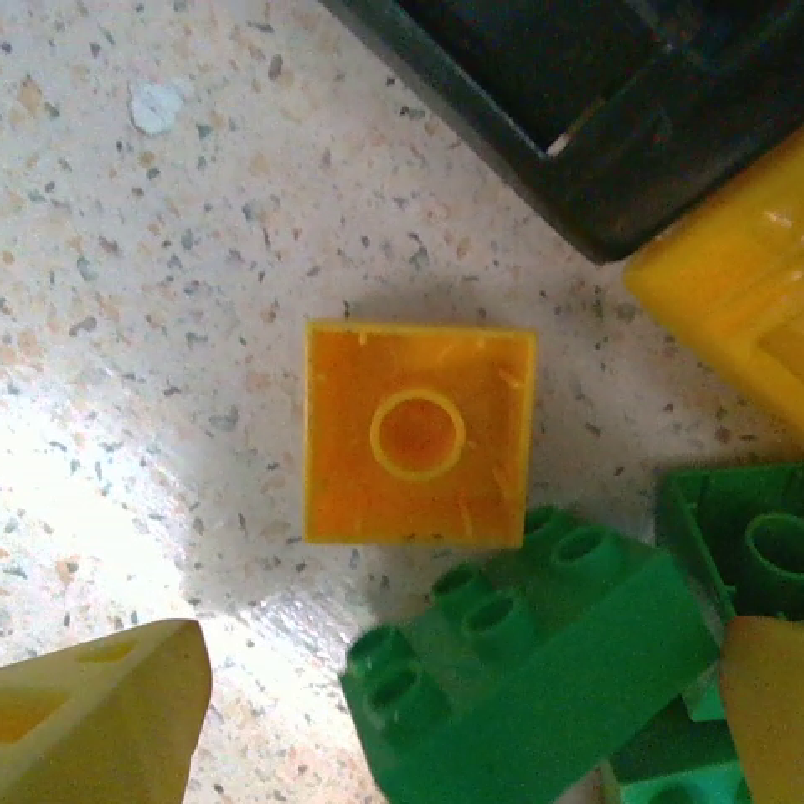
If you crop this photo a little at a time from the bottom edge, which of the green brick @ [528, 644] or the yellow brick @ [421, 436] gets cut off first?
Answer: The green brick
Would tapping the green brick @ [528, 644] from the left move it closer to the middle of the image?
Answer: No
